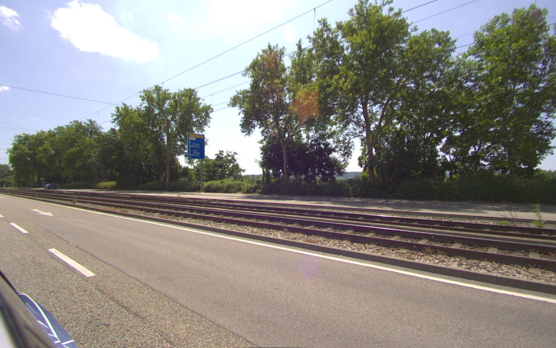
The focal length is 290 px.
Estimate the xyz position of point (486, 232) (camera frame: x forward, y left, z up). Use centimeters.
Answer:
(766, -563, -152)

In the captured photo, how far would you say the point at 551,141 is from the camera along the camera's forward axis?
1847cm

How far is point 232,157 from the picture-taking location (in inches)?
1966

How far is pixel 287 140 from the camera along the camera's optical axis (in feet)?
121

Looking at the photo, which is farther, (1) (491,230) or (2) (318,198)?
(2) (318,198)

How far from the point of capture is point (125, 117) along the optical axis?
148 ft

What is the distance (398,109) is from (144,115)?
124 feet

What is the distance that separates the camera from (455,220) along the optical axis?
10.1m

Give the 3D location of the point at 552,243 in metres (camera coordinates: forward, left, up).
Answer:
(6.12, -5.91, -1.45)

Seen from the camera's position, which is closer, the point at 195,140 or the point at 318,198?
the point at 318,198

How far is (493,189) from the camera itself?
19292mm

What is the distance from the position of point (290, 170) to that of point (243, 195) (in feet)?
20.7

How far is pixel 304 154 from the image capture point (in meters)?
31.1

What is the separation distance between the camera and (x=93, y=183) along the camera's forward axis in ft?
228

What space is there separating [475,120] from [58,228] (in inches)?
960

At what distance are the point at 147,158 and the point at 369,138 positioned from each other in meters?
46.8

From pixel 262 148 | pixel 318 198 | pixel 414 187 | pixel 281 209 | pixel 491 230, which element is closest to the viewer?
pixel 491 230

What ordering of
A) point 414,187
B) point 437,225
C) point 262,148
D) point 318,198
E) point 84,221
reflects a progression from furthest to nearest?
point 262,148, point 318,198, point 414,187, point 84,221, point 437,225

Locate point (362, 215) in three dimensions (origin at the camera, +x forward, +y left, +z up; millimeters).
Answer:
(11548, -3545, -1669)

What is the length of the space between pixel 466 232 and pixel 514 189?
1524cm

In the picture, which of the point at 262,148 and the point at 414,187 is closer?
the point at 414,187

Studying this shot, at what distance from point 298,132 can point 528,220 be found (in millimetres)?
25244

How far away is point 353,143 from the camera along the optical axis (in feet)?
95.7
